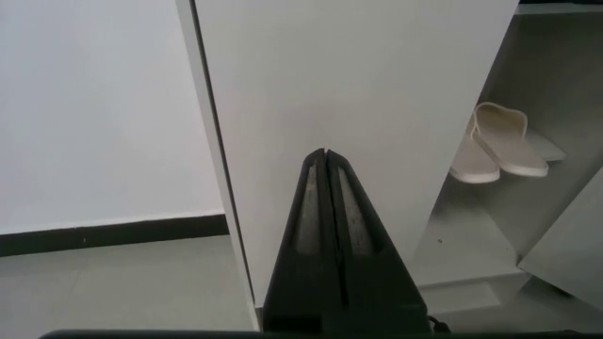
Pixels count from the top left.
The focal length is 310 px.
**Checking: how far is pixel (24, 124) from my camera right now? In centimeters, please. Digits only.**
49.5

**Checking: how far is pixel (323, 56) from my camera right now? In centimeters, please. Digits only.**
21.3

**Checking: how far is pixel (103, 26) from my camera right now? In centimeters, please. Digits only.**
42.0

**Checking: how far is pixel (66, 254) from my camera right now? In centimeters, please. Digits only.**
66.6

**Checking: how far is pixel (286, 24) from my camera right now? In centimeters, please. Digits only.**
19.6

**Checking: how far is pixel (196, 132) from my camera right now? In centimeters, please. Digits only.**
54.1

